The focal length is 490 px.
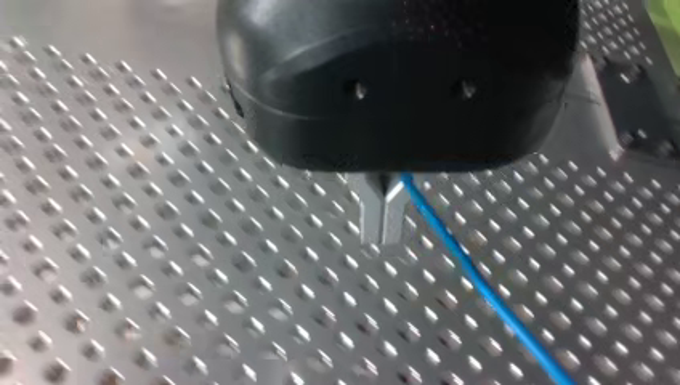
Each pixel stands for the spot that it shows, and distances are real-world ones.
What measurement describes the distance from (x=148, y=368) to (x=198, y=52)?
19.4cm

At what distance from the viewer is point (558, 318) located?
0.248m

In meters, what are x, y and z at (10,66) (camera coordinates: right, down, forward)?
(-0.183, -0.077, 0.266)

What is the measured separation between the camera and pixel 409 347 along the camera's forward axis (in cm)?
22.3

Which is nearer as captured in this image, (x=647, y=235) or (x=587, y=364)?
(x=587, y=364)

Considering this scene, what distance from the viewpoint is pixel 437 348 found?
0.225 metres

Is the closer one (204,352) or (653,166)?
(204,352)

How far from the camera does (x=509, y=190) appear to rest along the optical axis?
0.955ft

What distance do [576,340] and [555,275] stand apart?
0.036 meters

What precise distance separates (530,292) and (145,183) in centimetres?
20.3

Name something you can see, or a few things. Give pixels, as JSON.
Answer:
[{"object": "blue cable", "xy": [483, 284]}]

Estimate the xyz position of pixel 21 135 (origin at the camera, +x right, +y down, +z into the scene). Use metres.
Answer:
(-0.161, -0.036, 0.243)

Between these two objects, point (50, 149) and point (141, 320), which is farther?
point (50, 149)

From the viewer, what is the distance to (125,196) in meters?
0.236

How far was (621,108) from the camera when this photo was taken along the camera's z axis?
0.355 m

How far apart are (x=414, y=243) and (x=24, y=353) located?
178mm

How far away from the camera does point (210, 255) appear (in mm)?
228

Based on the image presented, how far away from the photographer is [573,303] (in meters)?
0.255
